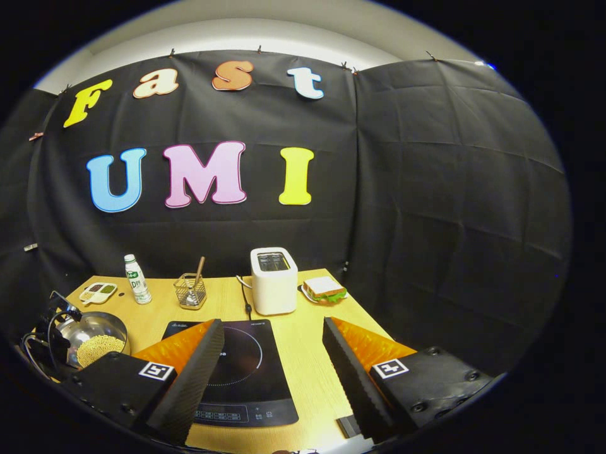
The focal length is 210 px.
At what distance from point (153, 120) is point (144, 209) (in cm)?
49.4

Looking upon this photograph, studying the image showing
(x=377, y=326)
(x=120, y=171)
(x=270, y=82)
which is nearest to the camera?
(x=377, y=326)

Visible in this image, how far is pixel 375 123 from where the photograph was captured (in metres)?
0.919

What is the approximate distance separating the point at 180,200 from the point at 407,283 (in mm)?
1128

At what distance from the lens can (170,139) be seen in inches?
26.89

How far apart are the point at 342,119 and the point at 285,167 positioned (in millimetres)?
484

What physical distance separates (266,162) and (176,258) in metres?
0.664

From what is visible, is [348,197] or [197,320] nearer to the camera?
[197,320]

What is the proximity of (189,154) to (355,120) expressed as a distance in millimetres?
922

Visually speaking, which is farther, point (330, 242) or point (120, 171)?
point (330, 242)

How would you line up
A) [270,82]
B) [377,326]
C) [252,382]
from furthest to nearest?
[270,82]
[377,326]
[252,382]

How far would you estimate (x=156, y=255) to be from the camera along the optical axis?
2.525ft

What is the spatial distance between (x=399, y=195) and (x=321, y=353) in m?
0.805

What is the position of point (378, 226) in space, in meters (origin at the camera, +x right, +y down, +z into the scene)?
(0.383, -0.004, 0.981)

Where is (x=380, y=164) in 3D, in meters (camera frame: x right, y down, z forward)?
(0.403, -0.356, 0.933)

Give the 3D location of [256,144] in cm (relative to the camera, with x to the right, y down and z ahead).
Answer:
(-19.9, -43.4, 84.4)

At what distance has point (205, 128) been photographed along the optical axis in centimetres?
73.6

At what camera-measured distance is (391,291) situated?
922mm

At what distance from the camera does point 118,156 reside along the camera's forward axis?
0.579 m

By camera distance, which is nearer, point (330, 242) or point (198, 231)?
point (198, 231)

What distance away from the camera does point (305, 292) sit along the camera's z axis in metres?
0.670

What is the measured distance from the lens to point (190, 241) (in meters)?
0.823

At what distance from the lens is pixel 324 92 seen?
36.25 inches
